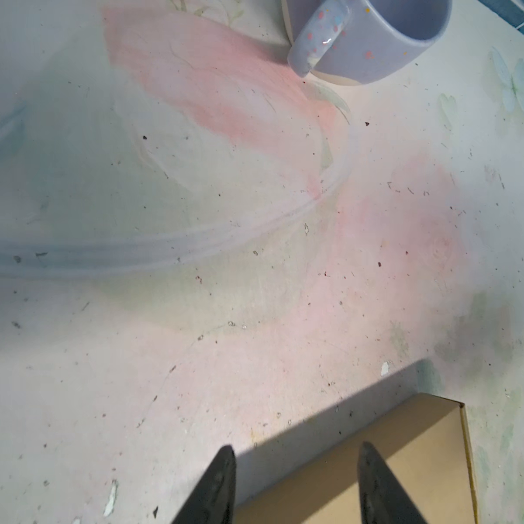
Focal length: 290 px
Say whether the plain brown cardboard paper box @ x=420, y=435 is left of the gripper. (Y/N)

N.

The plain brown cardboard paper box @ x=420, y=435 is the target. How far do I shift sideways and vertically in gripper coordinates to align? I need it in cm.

Move 9.8 cm to the right and 10.7 cm down.

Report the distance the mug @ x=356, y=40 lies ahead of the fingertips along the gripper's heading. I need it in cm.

Roughly 16.5 cm ahead of the tips.

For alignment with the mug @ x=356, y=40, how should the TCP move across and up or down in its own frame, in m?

To line the gripper up with the mug @ x=356, y=40 in its own frame, it should move 0.042 m to the right and 0.133 m up.

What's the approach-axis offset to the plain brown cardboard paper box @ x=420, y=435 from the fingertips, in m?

It's 0.090 m.

